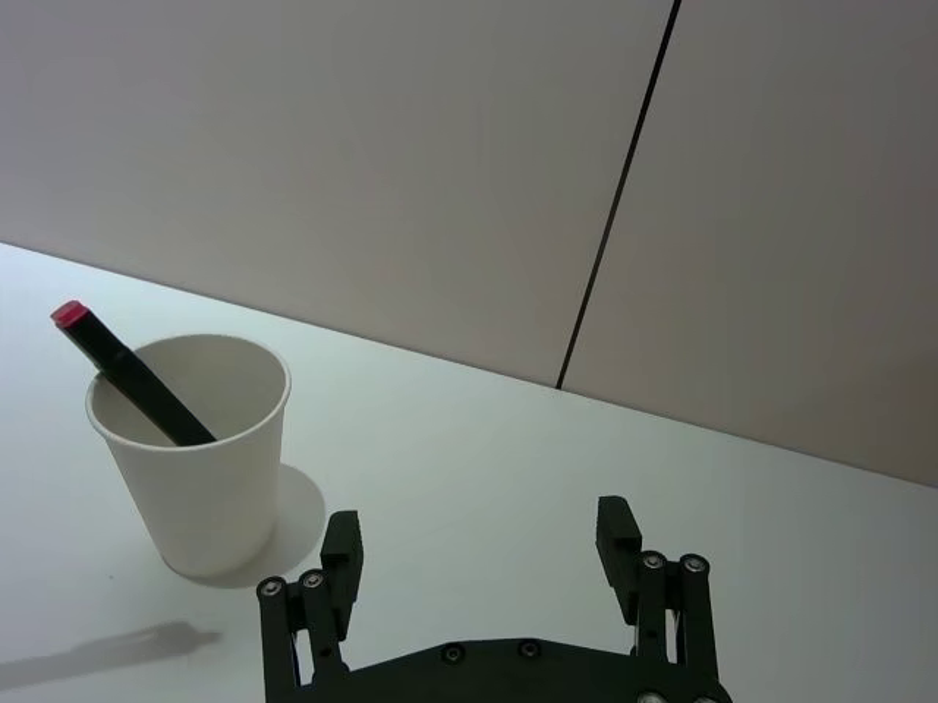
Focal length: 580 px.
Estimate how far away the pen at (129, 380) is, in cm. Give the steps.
Actual size: about 1.7 cm
Endpoints: (119, 391), (146, 364)
Size in pixels = sqrt((146 - 119)^2 + (391 - 364)^2) = 38 px
Distance = focal length * actual size / size in pixels = 580 * 1.7 / 38 = 25.9 cm
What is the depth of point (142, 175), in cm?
48.1
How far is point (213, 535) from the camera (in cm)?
28.9
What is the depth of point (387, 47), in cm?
38.3
